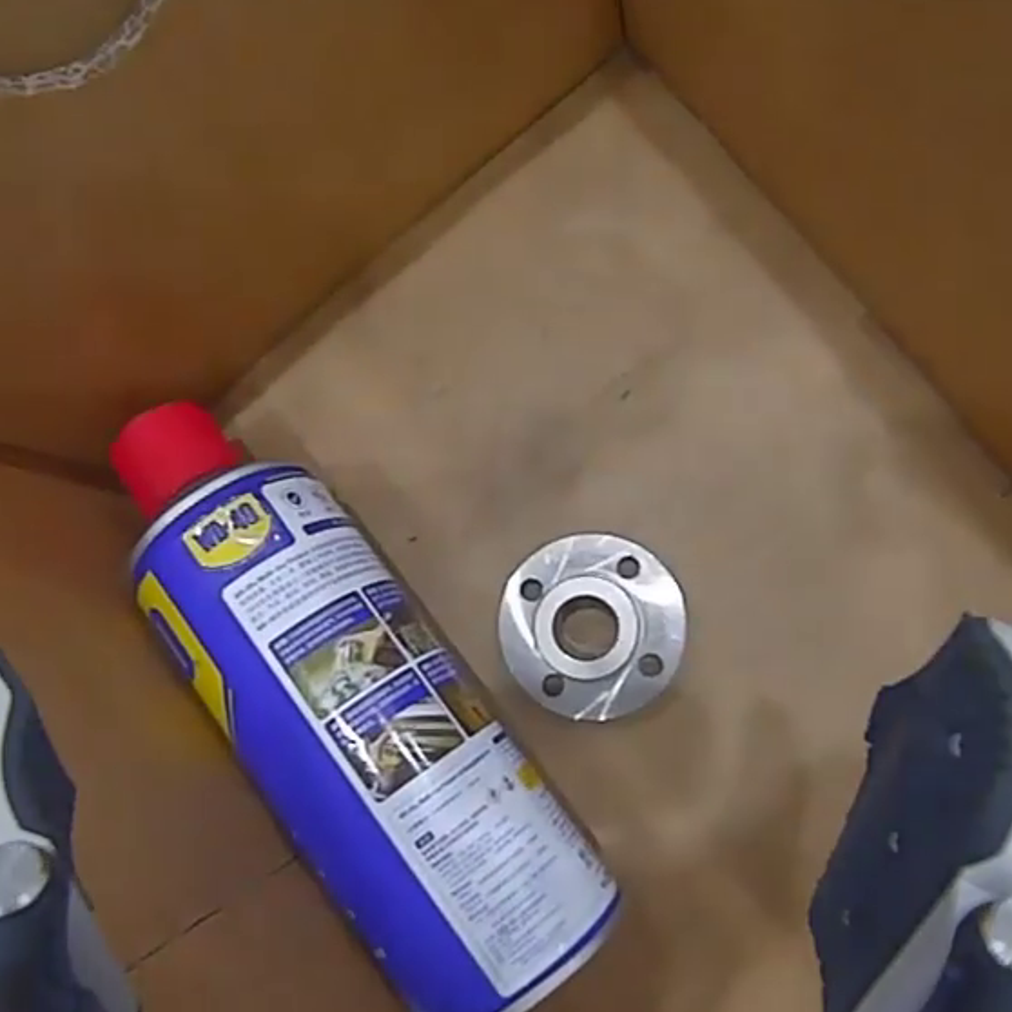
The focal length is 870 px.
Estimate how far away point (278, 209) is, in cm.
23.0
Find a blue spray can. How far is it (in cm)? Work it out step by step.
Pixel: (365, 740)
Opposite edges: (139, 415), (549, 994)
Size in pixels = sqrt((549 - 139)**2 + (994 - 415)**2) = 709 px
Actual size ~ 19.3 cm
Depth = focal length * actual size / size in pixels = 870 * 19.3 / 709 = 23.7 cm
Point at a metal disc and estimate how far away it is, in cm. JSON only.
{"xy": [597, 628], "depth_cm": 26.4}
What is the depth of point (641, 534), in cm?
26.3
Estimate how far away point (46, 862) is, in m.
0.086
